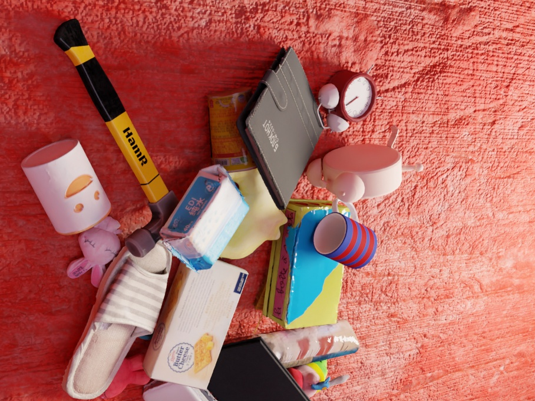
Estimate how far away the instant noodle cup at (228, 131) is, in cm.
81.1
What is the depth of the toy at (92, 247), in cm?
79.9
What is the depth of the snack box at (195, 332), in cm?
88.5
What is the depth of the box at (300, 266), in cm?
96.2
